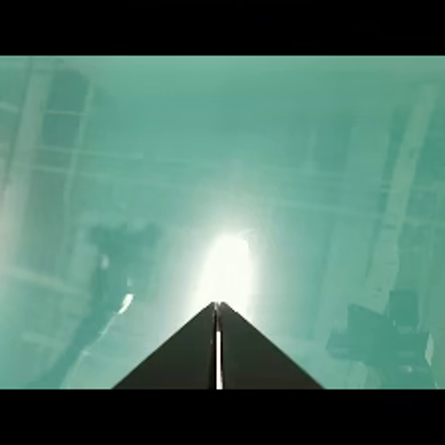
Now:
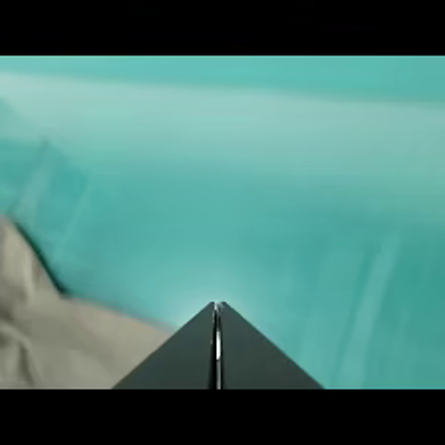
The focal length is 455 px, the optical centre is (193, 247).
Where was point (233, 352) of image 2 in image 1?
on the gripper
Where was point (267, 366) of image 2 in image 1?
on the gripper
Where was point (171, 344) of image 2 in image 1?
on the gripper
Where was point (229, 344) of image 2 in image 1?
on the gripper
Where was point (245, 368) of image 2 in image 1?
on the gripper
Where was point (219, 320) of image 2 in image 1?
on the gripper
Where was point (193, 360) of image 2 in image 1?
on the gripper
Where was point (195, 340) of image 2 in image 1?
on the gripper
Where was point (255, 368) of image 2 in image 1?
on the gripper
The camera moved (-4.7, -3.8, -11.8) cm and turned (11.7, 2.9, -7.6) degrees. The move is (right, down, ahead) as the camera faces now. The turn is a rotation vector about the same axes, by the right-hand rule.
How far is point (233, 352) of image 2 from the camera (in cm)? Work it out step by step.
Match in image 1: it moves with the camera, so can't triangulate
Estimated depth: about 12.5 cm
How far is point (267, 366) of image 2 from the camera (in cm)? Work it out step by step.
Match in image 1: it moves with the camera, so can't triangulate
Estimated depth: about 11.3 cm
